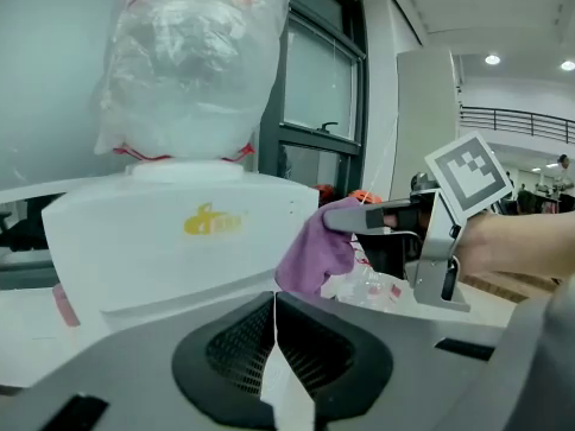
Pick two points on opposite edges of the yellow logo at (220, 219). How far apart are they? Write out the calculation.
Physical span: about 4.9 cm
Opposite edges: (187, 219), (240, 219)
Span in the image = 240 - 187 = 53 px
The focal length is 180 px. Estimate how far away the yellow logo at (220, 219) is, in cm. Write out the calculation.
Distance = focal length * physical span / span in the image = 180 * 4.9 / 53 = 16.6 cm
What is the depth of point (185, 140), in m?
0.189
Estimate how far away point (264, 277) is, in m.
0.210
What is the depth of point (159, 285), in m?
0.137
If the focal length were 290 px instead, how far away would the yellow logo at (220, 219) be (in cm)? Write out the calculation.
Distance = focal length * physical span / span in the image = 290 * 4.9 / 53 = 26.8 cm
